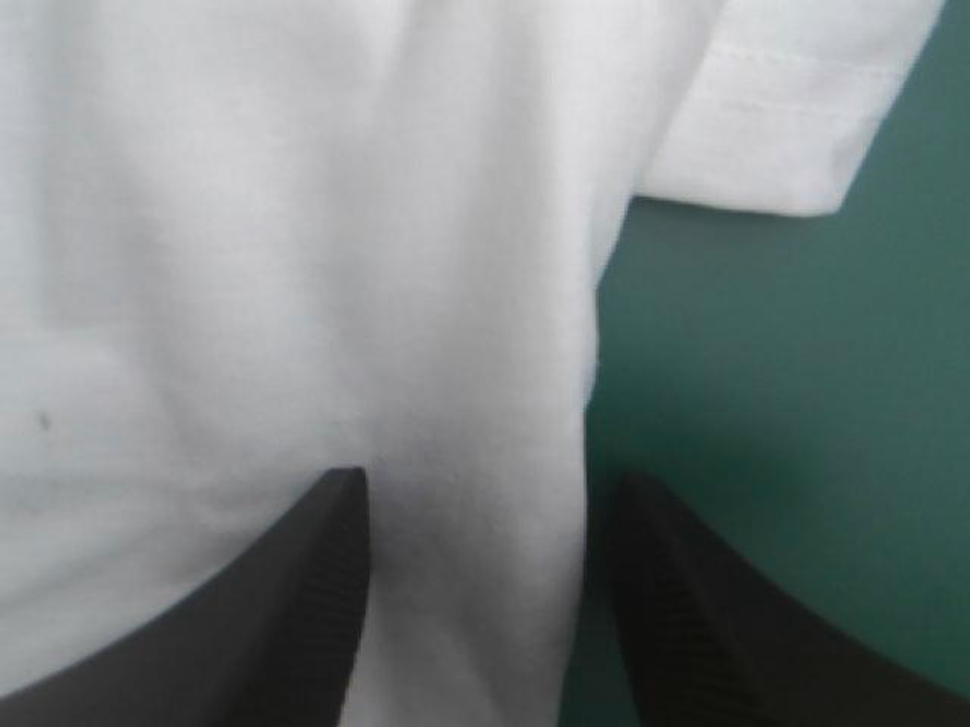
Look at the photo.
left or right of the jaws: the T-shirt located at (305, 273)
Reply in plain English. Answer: The side of the gripper that the T-shirt located at (305, 273) is on is the left.
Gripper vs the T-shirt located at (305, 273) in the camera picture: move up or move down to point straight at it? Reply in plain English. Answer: To aim directly at the T-shirt located at (305, 273), the end effector must shift, in its own camera frame, up.
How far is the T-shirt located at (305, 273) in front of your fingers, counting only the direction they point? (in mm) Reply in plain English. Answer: The fingertips would draw even with the T-shirt located at (305, 273) after a forward move of 11 mm.
